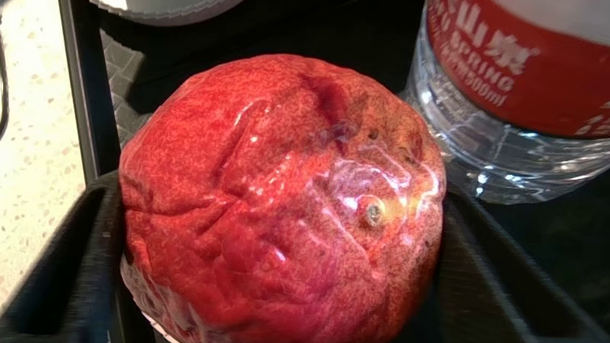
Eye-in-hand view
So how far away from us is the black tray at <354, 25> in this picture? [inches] 8.1 inches.
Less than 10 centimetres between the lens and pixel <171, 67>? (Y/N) N.
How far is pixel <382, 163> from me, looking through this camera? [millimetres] 96 millimetres.
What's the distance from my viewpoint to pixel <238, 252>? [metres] 0.082 metres.
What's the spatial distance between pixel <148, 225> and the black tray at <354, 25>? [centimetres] 14.4 centimetres.
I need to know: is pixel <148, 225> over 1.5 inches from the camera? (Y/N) Y.
